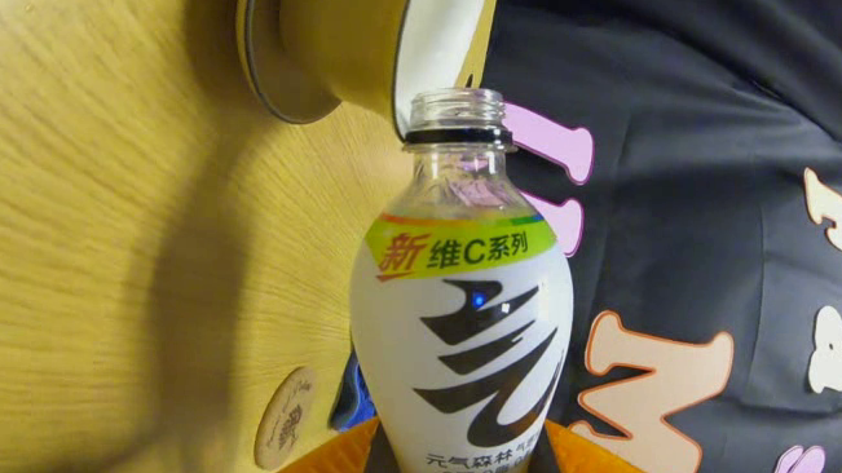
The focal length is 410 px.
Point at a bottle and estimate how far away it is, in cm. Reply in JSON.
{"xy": [462, 294], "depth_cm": 8.3}
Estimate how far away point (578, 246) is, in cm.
74.2
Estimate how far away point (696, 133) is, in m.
0.751
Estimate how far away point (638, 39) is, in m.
0.736
